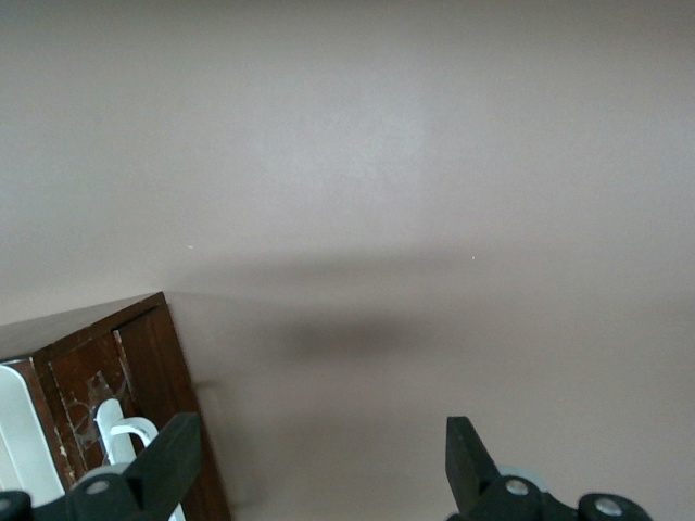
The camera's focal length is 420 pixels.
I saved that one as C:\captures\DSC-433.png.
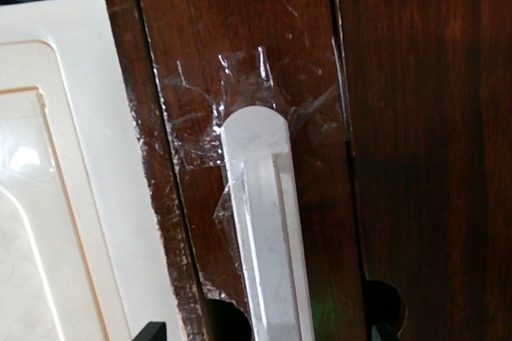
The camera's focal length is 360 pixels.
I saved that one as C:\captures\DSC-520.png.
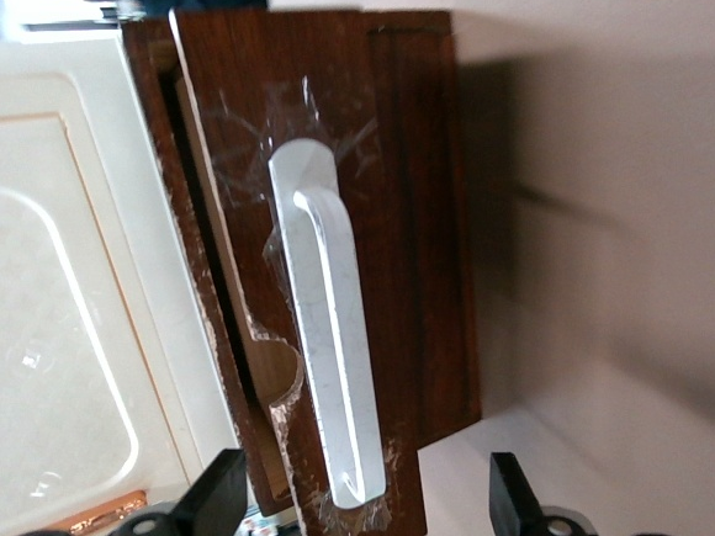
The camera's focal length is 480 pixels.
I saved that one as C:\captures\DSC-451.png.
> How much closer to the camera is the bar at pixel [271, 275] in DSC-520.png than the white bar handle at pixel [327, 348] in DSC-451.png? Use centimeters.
9.7 centimetres
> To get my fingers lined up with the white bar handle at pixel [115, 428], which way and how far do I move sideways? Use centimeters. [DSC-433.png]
18.5 centimetres left
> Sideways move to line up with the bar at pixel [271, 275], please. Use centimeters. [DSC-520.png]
0.4 centimetres right
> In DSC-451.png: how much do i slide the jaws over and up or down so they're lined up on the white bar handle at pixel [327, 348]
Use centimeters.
2.3 centimetres left, 0.9 centimetres up
